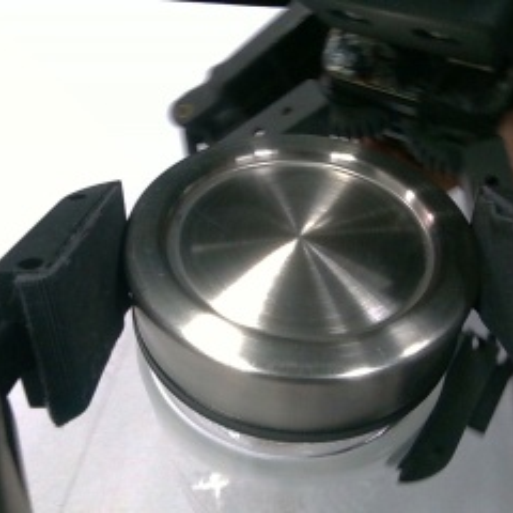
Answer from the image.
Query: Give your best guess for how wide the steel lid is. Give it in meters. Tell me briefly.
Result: The steel lid: about 0.068 metres.
